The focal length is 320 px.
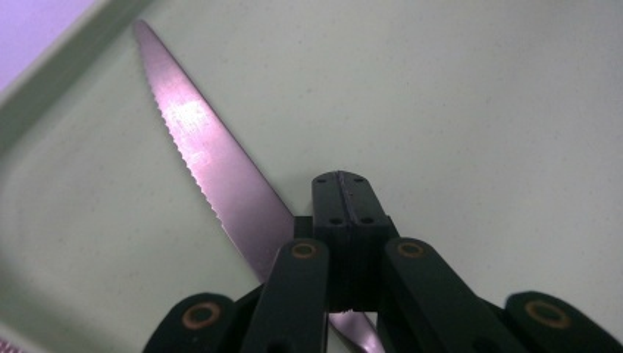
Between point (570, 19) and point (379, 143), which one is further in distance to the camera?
point (570, 19)

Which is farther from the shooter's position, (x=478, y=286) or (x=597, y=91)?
(x=597, y=91)

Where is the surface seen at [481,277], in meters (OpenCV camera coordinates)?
(0.068, 0.040, 0.127)

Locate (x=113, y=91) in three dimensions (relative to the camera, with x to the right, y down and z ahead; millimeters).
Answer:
(-70, -30, 112)

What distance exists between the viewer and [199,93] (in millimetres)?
117

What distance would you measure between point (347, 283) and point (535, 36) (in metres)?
0.148

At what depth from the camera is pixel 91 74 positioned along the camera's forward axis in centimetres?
10.9

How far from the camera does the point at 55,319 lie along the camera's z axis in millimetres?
100

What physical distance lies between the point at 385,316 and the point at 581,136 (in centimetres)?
13.6

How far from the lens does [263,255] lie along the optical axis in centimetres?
9.5

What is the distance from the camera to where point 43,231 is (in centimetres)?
10.2

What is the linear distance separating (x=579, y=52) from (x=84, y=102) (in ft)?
0.693

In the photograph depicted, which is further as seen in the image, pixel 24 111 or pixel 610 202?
pixel 610 202

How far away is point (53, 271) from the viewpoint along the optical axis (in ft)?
0.333

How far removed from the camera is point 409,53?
13.4 centimetres

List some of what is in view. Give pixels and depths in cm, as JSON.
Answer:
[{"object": "serrated blade", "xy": [196, 144], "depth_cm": 11.2}]

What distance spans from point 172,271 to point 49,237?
0.040 meters

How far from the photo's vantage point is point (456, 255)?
12.7 cm
